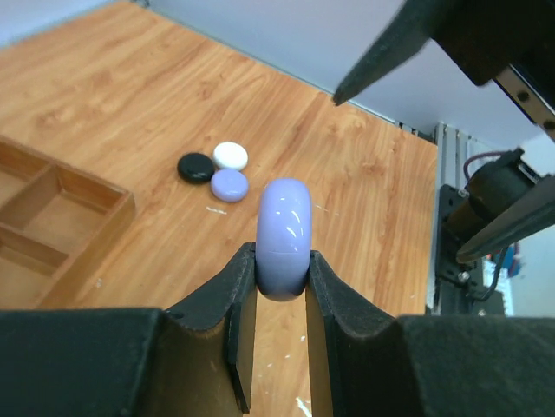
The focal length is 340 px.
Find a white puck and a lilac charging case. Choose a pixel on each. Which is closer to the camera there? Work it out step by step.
White puck: at (230, 155), depth ≈ 47.0 cm
Lilac charging case: at (284, 229), depth ≈ 11.8 cm
Comparison: 11.8 < 47.0
Answer: lilac charging case
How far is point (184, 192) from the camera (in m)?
0.436
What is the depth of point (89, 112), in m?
0.474
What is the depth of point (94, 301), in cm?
32.8
